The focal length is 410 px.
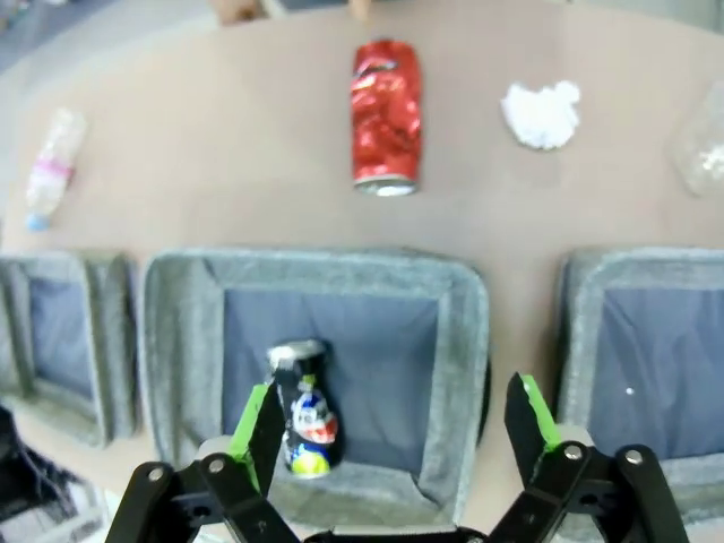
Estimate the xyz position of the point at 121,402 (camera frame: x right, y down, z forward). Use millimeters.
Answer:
(-268, 136, 402)

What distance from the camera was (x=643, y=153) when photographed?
29.1cm

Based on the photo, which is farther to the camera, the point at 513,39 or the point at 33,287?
the point at 33,287

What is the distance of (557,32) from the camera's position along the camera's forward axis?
304mm

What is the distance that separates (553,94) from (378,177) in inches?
6.27

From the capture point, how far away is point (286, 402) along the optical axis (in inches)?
13.04

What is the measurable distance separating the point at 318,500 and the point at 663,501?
0.336 metres

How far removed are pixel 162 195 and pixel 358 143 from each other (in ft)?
0.795

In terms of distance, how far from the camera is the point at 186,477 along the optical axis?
0.101m

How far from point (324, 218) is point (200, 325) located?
0.534 ft

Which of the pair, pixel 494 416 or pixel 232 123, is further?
pixel 232 123

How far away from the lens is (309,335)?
0.370m

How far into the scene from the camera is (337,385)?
0.365m

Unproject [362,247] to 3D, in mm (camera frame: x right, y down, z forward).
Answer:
(3, -30, 361)

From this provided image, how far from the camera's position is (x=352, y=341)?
1.183 ft

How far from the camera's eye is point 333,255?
0.925ft

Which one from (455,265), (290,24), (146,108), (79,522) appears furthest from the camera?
(79,522)

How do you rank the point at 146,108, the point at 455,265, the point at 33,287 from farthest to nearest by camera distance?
the point at 33,287 → the point at 146,108 → the point at 455,265

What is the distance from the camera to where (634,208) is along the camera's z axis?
0.296 m

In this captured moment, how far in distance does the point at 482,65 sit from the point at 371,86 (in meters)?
0.107

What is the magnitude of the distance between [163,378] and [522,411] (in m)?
0.334

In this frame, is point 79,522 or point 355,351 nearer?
point 355,351

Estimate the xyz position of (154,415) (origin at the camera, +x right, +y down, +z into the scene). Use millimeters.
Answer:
(-191, 125, 341)
